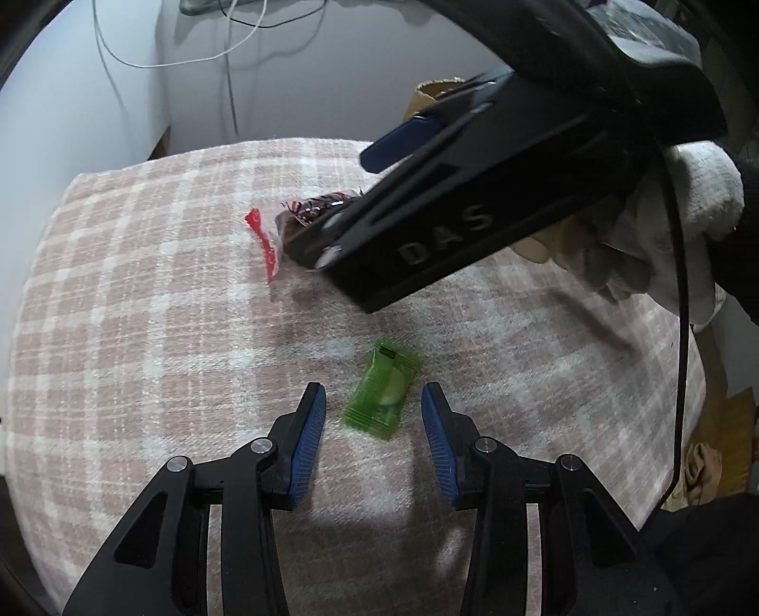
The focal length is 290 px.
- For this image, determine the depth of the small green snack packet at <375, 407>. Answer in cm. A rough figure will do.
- approximately 13 cm
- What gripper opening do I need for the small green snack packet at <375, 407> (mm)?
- approximately 22 mm
